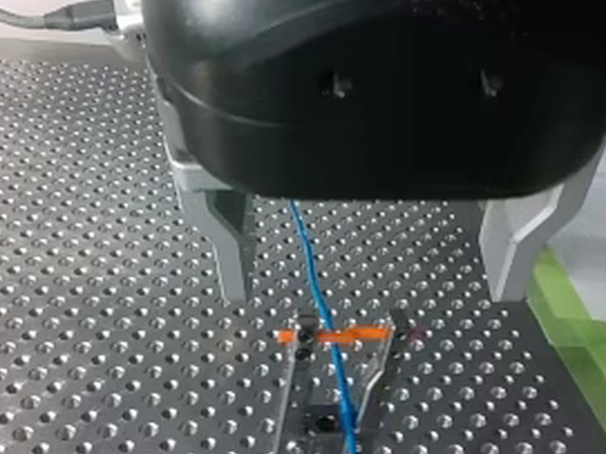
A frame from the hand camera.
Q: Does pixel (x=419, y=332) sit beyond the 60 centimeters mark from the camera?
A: no
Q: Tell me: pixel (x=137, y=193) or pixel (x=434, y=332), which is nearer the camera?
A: Pixel (x=434, y=332) is closer.
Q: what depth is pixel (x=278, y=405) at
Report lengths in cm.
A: About 37.1 centimeters.
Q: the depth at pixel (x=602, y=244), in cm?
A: About 56.0 centimeters.
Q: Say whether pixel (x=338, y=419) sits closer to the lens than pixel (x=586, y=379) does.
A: yes
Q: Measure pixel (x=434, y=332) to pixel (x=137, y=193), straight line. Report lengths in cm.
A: About 25.2 centimeters, straight-line.
